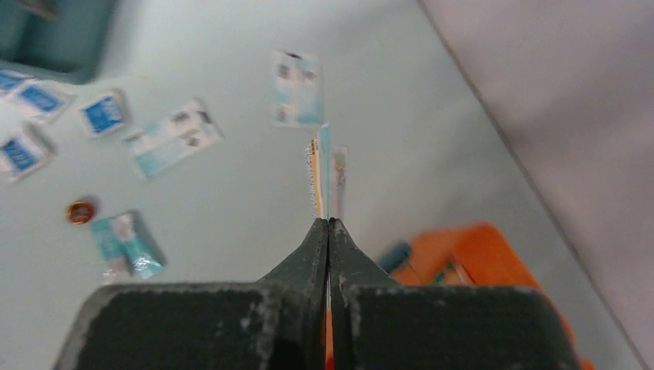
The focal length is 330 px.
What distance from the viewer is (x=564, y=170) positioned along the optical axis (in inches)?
17.17

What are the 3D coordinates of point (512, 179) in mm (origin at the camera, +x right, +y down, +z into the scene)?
(264, -9, 477)

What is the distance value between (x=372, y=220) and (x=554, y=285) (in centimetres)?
27.9

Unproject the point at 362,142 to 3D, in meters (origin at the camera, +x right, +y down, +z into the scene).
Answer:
(0.043, -0.059, 0.444)

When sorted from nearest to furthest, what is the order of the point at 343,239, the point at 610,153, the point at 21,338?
the point at 343,239 → the point at 21,338 → the point at 610,153

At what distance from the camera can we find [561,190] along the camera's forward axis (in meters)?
0.454

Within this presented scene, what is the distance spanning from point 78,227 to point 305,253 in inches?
14.95

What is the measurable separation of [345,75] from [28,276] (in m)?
0.436

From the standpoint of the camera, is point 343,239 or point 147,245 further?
point 147,245

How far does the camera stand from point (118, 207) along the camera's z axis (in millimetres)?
376

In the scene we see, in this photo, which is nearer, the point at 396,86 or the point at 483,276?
the point at 483,276

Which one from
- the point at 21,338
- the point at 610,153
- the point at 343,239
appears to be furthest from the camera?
the point at 610,153

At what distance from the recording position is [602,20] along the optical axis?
1.039 ft

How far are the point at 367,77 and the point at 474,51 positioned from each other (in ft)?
0.514

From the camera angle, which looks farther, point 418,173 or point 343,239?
point 418,173

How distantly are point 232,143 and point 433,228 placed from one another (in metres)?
0.283

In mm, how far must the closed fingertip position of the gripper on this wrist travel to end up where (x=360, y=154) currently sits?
299

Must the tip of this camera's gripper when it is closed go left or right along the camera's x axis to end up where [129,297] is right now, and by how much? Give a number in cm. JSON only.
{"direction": "left", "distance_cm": 2.0}

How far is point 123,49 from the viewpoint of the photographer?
40.5 cm

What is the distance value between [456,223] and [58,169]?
490mm

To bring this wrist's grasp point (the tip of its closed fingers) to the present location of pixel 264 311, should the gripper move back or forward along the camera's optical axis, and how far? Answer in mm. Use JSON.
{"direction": "back", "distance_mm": 117}

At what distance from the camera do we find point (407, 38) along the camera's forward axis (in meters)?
0.484

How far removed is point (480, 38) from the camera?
17.43 inches

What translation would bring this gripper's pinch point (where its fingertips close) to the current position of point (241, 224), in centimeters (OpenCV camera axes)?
(-10.5, 2.9, 24.8)

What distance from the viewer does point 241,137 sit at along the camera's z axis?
0.415m

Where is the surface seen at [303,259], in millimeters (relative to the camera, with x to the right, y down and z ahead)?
(-8, 21, 95)

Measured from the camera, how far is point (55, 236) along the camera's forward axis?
35.9 cm
